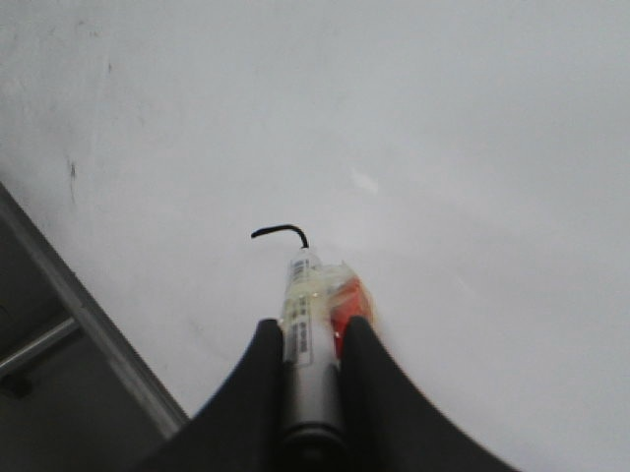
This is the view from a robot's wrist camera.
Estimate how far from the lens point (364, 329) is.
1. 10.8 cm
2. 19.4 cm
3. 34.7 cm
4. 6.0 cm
1.
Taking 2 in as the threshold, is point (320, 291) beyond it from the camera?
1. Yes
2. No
1.
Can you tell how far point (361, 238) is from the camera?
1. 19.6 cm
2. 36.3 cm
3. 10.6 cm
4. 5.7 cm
1.
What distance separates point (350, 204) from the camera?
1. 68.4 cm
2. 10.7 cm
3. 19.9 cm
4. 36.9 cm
3.
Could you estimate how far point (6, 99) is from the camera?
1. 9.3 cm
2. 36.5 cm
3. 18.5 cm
2.
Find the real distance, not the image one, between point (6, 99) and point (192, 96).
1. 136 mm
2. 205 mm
2.
